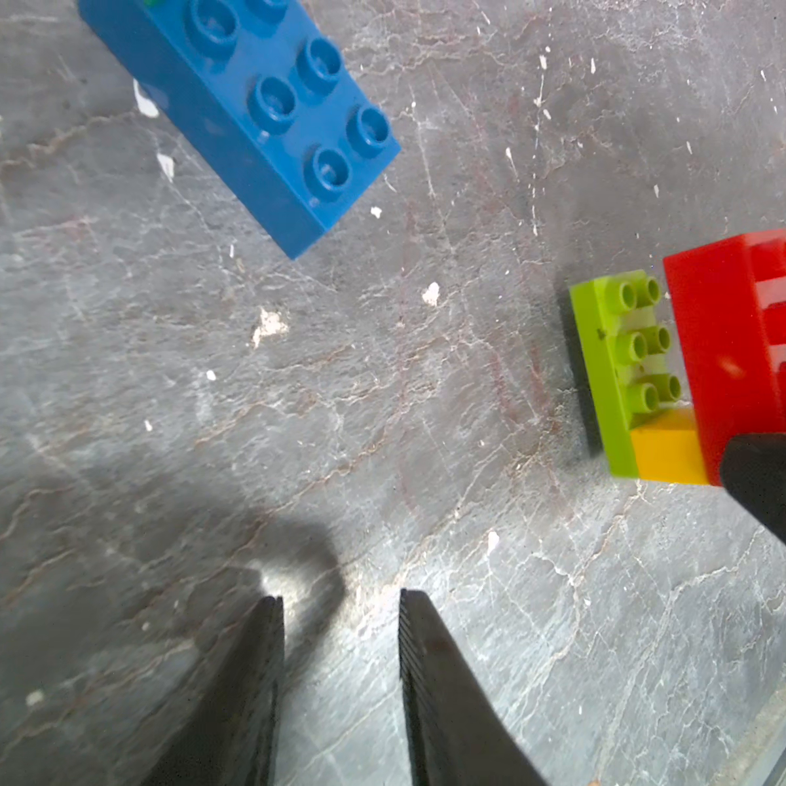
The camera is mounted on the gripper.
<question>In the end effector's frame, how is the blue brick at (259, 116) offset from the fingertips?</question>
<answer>left by 0.016 m, up by 0.092 m and forward by 0.036 m</answer>
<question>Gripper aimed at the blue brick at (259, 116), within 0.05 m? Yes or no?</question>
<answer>no</answer>
